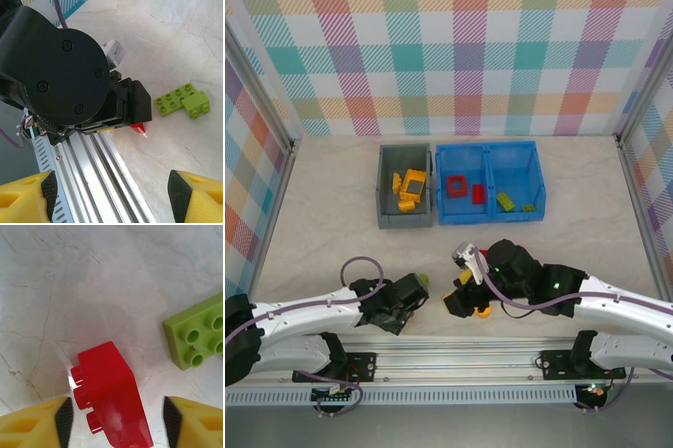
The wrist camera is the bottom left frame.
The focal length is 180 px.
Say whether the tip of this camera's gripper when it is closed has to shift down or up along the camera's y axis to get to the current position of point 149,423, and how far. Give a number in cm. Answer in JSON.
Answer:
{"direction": "down", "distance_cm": 2.7}

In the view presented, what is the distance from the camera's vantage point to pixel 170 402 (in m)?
0.081

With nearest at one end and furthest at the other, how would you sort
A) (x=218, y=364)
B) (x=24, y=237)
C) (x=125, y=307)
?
1. (x=24, y=237)
2. (x=125, y=307)
3. (x=218, y=364)

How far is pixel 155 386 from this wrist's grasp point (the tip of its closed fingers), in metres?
0.035

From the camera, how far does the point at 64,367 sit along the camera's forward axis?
9.4cm

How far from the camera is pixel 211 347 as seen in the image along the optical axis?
4.01 inches

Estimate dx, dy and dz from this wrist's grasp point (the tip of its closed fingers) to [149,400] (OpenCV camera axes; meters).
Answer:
(0.022, 0.007, 0.028)

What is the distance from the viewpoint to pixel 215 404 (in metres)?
0.144

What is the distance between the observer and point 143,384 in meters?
0.114

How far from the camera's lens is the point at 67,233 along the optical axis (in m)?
0.073

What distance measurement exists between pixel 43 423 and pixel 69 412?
2.5cm

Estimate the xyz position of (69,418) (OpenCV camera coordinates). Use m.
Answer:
(-0.020, 0.040, 0.088)

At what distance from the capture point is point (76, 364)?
0.096m

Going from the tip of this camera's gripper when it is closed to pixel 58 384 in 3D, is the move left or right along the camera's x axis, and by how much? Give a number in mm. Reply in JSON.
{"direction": "left", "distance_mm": 31}

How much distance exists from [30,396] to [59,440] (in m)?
0.032

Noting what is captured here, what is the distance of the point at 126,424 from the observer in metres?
0.077

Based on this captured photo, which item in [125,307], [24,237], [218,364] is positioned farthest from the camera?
[218,364]

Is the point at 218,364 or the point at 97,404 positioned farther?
the point at 218,364

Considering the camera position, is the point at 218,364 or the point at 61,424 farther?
the point at 218,364

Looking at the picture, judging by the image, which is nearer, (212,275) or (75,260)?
(75,260)

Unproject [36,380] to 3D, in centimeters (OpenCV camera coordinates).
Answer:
(-3.8, 2.2, 9.3)

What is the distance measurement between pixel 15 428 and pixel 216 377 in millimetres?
129

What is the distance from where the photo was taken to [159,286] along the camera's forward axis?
3.61 inches

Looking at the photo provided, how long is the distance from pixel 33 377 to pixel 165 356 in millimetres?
75

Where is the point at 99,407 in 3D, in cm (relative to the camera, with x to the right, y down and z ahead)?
(-0.5, 2.7, 7.0)

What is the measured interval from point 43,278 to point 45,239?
1.5cm
